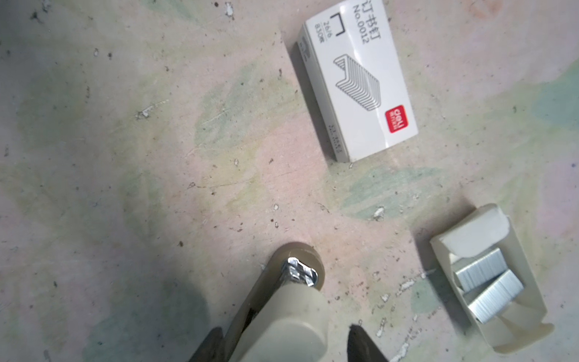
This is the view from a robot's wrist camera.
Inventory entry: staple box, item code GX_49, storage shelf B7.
**Estimate the real-world distance between the staples at 488,287 and the surface at 375,154. Answer in cm.**
8.5 cm

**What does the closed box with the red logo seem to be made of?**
It seems to be made of thin cardboard.

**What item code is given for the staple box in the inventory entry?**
GX_49

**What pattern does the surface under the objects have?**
It has blotchy patches of soft pink and green, with small specks scattered over it.

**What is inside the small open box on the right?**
Strips of metal staples

